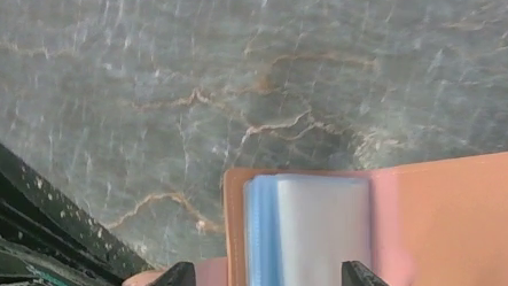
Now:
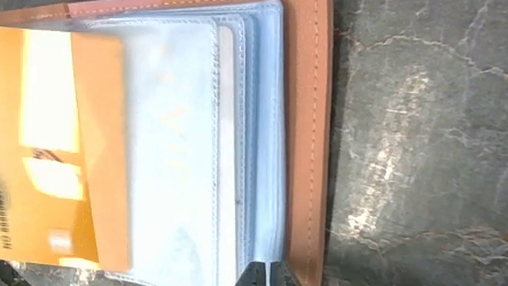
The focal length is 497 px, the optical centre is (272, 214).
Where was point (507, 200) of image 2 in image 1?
out of view
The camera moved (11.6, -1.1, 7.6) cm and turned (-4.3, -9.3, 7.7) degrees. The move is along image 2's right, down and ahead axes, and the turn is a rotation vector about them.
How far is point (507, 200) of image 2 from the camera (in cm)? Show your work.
Match in image 1: out of view, so can't triangulate
Estimated depth ≈ 12.3 cm
